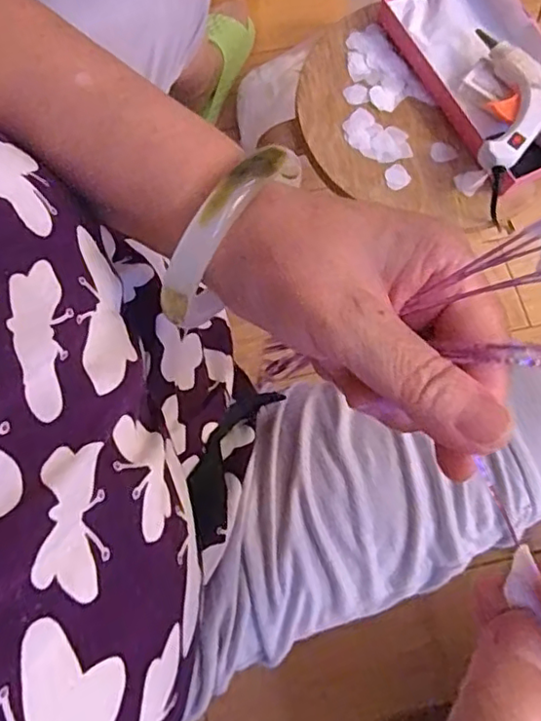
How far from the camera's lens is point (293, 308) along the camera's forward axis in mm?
182

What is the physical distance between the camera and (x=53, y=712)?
18.4 centimetres

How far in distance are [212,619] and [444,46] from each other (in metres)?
0.51

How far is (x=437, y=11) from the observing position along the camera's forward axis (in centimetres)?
53.2

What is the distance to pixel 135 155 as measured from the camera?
20.5 cm

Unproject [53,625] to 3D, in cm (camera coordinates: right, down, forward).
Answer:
(-6.3, 7.1, 18.4)

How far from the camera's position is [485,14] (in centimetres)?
52.5

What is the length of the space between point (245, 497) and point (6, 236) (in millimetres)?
208

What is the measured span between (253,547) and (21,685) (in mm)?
177

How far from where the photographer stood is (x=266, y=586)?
1.138 ft

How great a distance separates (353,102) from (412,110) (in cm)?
5.6

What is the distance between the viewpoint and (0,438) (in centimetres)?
17.7

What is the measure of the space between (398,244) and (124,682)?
0.16 m

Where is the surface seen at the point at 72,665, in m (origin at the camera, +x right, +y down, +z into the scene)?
(-0.058, 0.083, 0.188)

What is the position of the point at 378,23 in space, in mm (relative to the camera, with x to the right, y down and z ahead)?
(108, -338, 539)

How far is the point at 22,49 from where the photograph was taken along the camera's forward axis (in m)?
0.21

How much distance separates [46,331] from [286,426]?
0.696 feet

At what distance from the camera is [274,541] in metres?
0.34
